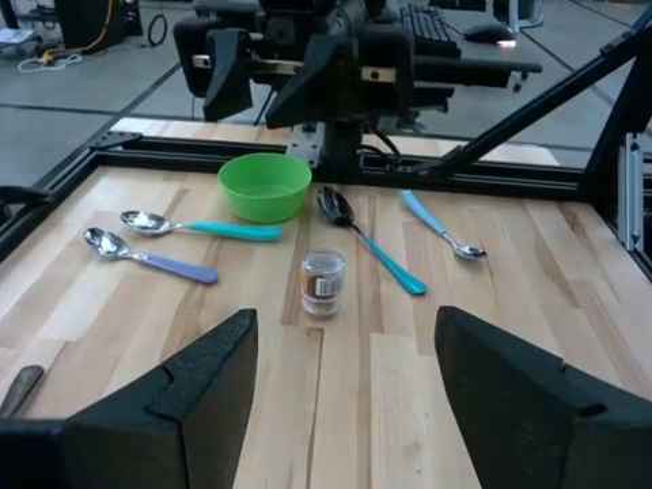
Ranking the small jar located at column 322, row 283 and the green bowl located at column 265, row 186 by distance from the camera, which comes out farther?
green bowl

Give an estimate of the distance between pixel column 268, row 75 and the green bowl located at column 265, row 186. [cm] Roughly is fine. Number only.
26

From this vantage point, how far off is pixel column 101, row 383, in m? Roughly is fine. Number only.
0.36

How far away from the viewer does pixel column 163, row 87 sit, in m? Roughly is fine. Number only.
3.55

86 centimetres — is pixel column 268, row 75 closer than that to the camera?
yes

